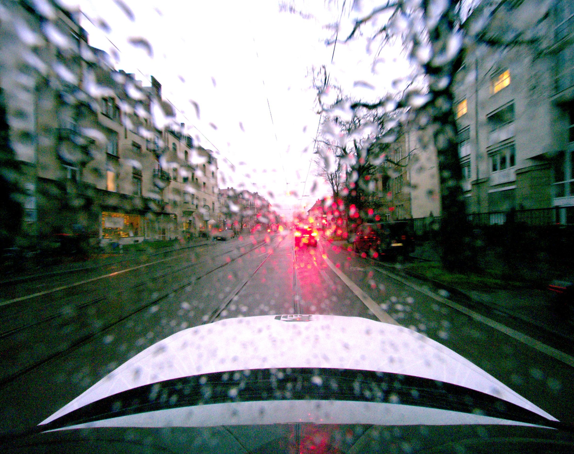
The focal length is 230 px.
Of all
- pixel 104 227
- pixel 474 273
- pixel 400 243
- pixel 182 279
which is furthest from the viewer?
pixel 104 227

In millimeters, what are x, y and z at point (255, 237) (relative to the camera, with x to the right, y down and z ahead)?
(-8264, 2869, 60875)

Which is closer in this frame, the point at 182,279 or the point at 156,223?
the point at 182,279

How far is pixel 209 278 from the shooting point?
7272 mm

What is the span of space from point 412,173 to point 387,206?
6.05 m

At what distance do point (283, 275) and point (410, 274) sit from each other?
4322 mm

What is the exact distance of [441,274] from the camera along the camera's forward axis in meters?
6.50

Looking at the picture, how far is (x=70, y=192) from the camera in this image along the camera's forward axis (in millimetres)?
16983

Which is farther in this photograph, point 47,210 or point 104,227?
point 104,227

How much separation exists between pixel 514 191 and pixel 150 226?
115 ft

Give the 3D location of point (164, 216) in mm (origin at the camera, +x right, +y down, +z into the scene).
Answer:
(-16294, -1351, 30910)

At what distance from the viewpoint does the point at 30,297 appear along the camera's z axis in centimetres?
577

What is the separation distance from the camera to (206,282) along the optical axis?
672 cm

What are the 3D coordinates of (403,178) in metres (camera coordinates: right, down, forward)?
(15.55, -6.43, 30.58)

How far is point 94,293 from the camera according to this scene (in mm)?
5982

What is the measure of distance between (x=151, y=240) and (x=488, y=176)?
108 ft

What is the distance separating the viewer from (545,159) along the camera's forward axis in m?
13.7

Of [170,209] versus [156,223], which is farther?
[170,209]

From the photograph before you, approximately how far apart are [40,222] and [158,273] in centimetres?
1440

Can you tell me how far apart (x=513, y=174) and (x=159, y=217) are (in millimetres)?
34081

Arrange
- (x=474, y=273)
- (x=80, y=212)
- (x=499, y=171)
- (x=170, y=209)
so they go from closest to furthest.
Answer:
(x=474, y=273) → (x=499, y=171) → (x=80, y=212) → (x=170, y=209)

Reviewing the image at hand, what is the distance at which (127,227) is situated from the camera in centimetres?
2898

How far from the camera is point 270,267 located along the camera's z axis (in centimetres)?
894
